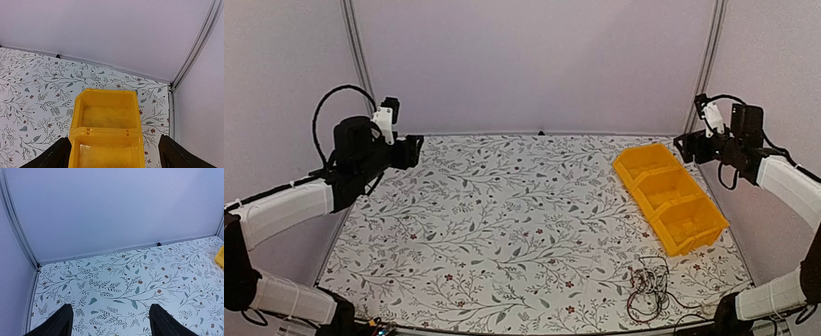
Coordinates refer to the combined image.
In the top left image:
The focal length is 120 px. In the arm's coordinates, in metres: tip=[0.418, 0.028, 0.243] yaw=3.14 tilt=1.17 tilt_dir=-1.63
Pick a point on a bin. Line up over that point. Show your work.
Bin: at (106, 135)
Spot straight below the gripper: (104, 161)
Gap right in the picture: about 0.002 m
Gap up in the picture: about 0.054 m
Picture right, in the arm's axes = (cos(yaw), sin(yaw)) = (cos(3.14), sin(3.14)) = (-1.000, 0.002)
Picture up, in the arm's axes = (-sin(yaw), cos(yaw)) = (-0.002, -1.000)
Move = gap right * picture right + gap up * picture up = 0.002 * (-1.000, 0.002) + 0.054 * (-0.002, -1.000) = (-0.002, -0.054) m
Goal = tip + move = (0.418, 0.028) + (-0.002, -0.054) = (0.416, -0.026) m
Distance to move = sqrt((-0.002)^2 + (-0.054)^2) = 0.054 m
Lined up before moving (within 0.02 m)? 0.054 >= 0.02, so no
